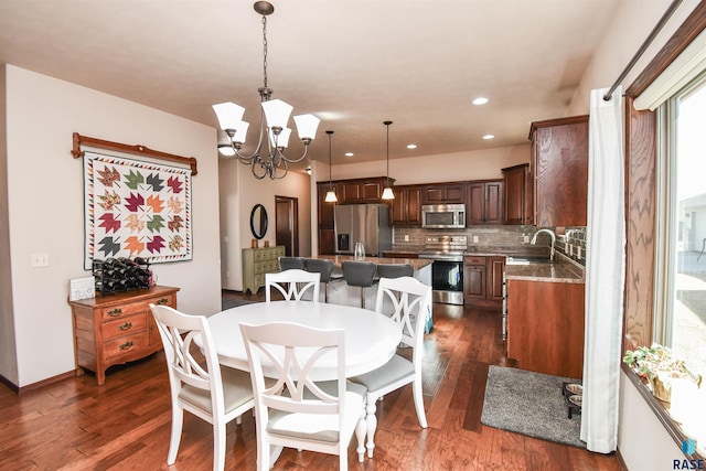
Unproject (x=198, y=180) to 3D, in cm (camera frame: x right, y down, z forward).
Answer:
(-190, -67, 403)

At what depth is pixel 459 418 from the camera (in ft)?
7.30

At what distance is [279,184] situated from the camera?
7168 millimetres

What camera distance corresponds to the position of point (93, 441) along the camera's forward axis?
2.02 meters

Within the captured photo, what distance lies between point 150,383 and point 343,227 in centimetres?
383

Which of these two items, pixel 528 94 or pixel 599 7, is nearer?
pixel 599 7

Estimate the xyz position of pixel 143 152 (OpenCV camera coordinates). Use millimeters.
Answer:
(-2173, -860, 3422)

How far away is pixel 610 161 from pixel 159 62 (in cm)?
315

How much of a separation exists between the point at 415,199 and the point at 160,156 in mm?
3958

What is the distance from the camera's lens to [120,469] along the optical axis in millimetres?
1785

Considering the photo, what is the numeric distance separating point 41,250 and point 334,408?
294cm

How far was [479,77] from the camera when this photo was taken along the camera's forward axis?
9.48ft

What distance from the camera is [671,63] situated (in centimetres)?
133

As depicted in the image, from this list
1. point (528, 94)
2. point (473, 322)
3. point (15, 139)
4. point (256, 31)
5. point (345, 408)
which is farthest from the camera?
point (473, 322)

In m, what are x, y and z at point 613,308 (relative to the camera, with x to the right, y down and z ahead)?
(1.44, 0.40, 1.82)

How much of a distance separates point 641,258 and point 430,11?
1.81 m

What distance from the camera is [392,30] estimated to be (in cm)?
218

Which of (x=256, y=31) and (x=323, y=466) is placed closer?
(x=323, y=466)

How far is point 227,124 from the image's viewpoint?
2.11 metres

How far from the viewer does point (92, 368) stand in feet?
9.27

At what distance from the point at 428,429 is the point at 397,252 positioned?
3.98 meters

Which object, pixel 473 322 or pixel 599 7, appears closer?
pixel 599 7

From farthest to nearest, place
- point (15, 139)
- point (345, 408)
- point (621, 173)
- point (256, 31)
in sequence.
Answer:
point (15, 139) → point (256, 31) → point (621, 173) → point (345, 408)
